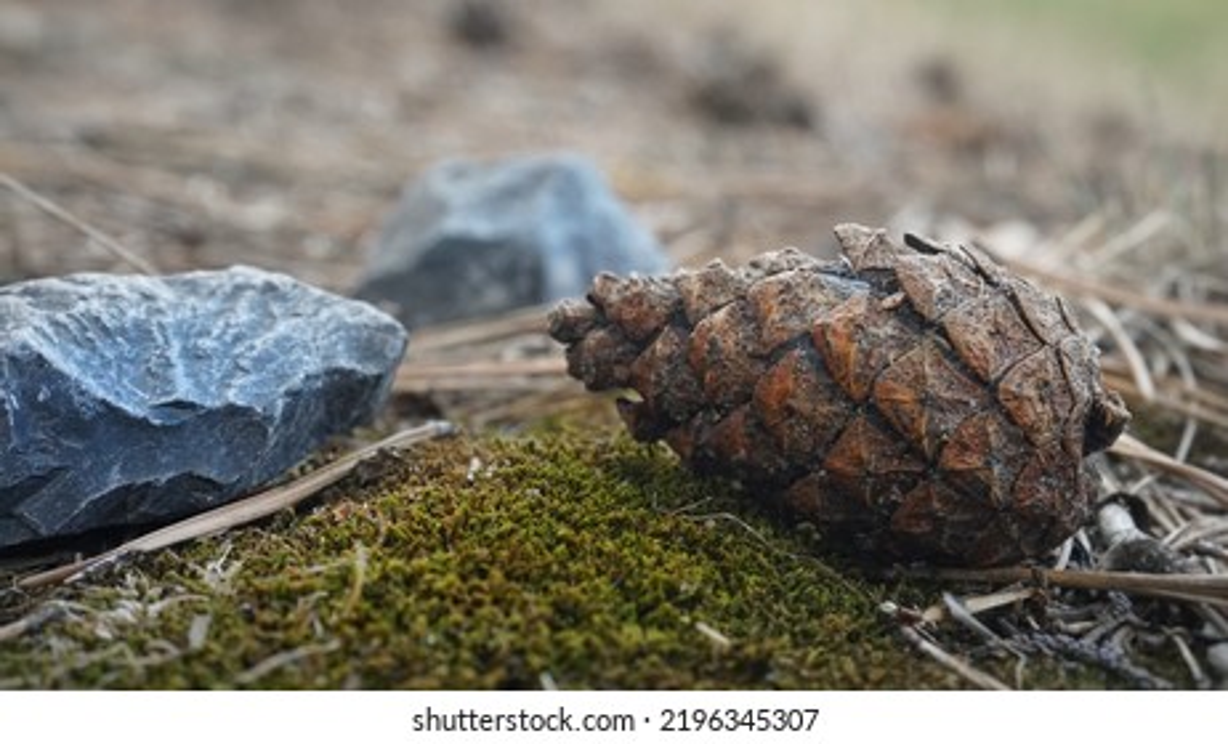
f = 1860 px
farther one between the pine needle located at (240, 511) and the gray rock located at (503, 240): The gray rock.
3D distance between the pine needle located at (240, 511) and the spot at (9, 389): 2.5 cm.
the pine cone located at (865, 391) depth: 17.5 cm.
